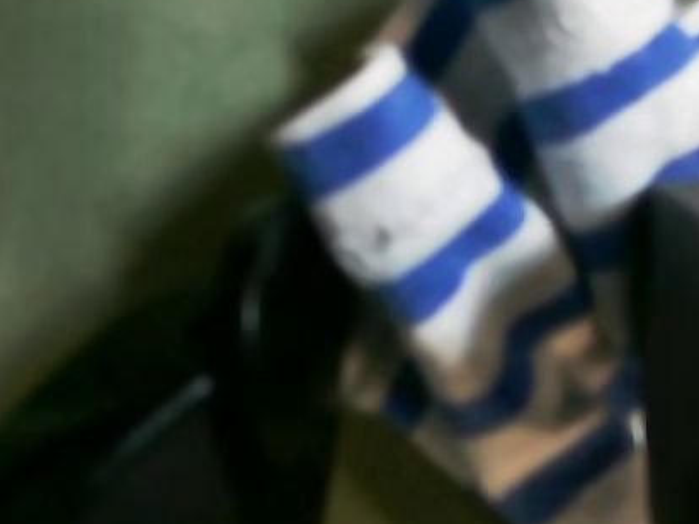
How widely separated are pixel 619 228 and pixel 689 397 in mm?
24

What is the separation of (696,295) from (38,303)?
0.08 meters

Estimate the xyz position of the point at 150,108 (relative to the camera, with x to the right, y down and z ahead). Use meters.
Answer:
(-0.024, -0.019, 0.124)

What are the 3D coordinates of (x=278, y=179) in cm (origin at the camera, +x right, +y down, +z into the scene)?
(-0.9, -1.1, 12.7)

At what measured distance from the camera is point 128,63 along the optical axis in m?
0.12

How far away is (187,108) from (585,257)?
0.182 feet

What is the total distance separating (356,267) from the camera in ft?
0.34

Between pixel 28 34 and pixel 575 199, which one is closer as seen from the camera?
pixel 575 199

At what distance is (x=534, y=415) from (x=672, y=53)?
44 millimetres

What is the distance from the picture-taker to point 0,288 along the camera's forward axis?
12.4 centimetres

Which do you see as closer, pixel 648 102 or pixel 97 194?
pixel 648 102

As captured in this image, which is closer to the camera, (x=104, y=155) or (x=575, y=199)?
(x=575, y=199)

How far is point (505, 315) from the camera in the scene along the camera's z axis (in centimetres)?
10.3

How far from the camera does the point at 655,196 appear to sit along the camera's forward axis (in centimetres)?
8.9

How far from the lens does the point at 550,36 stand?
9.7cm

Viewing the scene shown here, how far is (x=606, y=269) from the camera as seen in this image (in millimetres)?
101

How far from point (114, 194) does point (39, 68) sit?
0.02m

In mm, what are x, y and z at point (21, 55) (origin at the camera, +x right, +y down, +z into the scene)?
(-39, -25, 122)

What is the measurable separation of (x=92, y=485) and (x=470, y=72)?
0.06 m

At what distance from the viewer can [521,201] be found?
10.3 centimetres

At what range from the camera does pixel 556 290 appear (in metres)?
0.10
